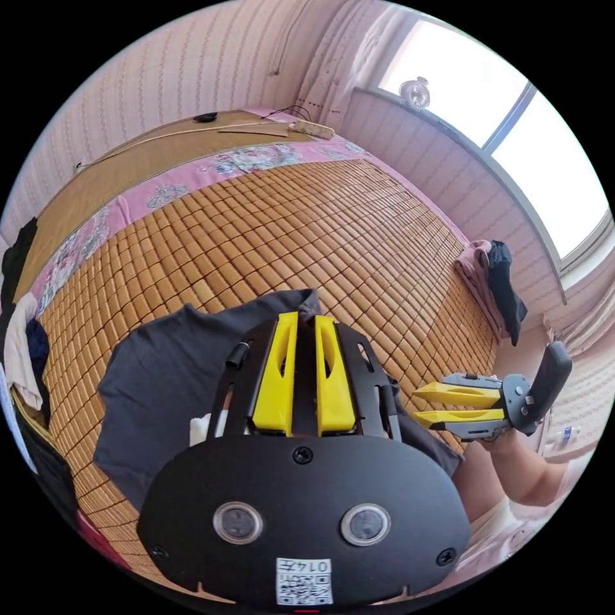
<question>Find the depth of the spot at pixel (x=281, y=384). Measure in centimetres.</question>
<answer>7 cm</answer>
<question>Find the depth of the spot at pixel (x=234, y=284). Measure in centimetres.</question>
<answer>23 cm</answer>
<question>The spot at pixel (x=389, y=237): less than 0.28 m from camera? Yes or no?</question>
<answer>no</answer>
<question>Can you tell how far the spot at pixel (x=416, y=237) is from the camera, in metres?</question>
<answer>0.40 m</answer>
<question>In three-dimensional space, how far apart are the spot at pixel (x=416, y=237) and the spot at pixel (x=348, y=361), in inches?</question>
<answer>19 in</answer>
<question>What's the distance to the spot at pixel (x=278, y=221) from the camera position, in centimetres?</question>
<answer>30 cm</answer>
